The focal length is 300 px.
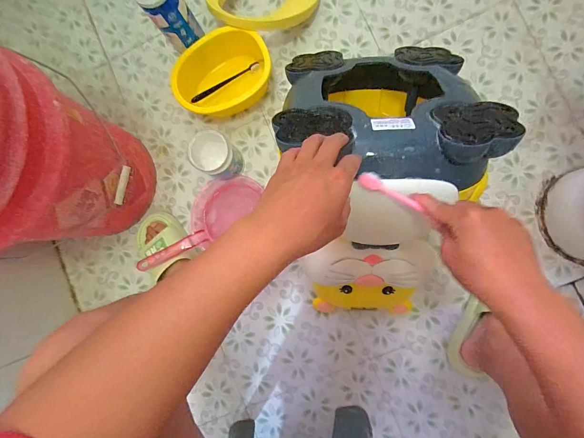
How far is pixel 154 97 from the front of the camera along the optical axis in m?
0.73

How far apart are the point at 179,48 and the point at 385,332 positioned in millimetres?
746

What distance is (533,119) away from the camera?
63.2 cm

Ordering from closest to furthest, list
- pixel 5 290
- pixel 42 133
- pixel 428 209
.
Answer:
pixel 428 209, pixel 42 133, pixel 5 290

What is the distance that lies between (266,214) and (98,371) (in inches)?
5.62

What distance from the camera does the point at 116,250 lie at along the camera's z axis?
722 millimetres

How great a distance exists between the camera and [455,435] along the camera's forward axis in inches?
25.12

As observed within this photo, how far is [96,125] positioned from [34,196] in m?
0.17

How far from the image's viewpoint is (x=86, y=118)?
50.3 cm

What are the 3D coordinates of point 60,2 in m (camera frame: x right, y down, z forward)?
(-0.584, -0.547, 0.763)

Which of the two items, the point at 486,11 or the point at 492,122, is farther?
the point at 486,11

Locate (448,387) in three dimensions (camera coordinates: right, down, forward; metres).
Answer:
(0.332, 0.358, 0.640)

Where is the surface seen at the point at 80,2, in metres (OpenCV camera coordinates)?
(-0.533, -0.546, 0.760)

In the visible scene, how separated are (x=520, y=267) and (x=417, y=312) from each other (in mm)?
442

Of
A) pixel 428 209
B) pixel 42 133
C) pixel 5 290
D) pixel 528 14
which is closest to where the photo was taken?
pixel 428 209

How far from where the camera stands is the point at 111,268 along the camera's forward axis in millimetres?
725

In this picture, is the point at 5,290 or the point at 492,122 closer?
the point at 492,122

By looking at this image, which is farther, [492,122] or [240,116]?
[240,116]

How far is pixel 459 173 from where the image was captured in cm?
35.0

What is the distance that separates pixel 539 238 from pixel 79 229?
90.9 cm

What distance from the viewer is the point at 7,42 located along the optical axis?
2.380ft

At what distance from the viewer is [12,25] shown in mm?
738

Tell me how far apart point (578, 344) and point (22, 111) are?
1.997 feet
